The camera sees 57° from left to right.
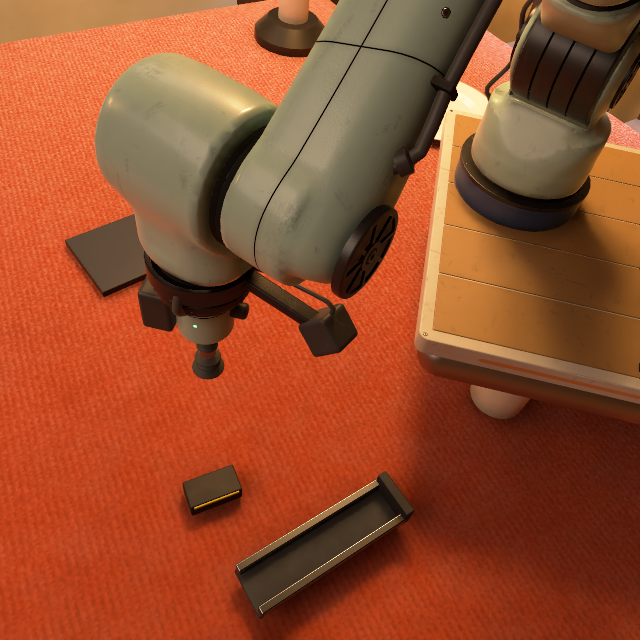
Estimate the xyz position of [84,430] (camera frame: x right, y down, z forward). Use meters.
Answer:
(-0.294, 0.138, 0.732)

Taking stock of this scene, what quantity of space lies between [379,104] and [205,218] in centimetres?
9.5

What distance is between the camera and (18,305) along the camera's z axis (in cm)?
83.9

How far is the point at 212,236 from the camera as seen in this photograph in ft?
0.951

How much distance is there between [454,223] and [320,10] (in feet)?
3.475

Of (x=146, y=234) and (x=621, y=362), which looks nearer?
(x=146, y=234)

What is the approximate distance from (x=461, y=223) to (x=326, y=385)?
283mm

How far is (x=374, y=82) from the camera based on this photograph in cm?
24.4

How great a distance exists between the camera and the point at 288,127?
255 millimetres

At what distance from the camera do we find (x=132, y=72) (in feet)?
0.909

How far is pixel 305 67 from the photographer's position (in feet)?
0.841

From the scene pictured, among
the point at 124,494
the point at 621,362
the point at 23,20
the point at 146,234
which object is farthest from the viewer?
the point at 23,20

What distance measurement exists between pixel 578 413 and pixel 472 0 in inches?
28.22

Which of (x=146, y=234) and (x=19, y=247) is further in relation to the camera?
(x=19, y=247)

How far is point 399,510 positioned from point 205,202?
0.503 m

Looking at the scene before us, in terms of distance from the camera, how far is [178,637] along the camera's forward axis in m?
0.603

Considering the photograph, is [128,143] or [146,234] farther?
[146,234]

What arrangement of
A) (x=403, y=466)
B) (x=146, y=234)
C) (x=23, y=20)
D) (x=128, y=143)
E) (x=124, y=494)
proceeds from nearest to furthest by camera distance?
(x=128, y=143)
(x=146, y=234)
(x=124, y=494)
(x=403, y=466)
(x=23, y=20)

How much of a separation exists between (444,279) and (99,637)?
529 mm

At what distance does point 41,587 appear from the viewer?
2.026 ft

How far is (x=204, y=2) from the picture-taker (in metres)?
2.440

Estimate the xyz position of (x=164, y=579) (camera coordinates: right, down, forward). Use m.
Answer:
(-0.169, 0.282, 0.636)

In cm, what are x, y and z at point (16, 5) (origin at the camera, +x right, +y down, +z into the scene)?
(-107.3, -111.2, 207.0)
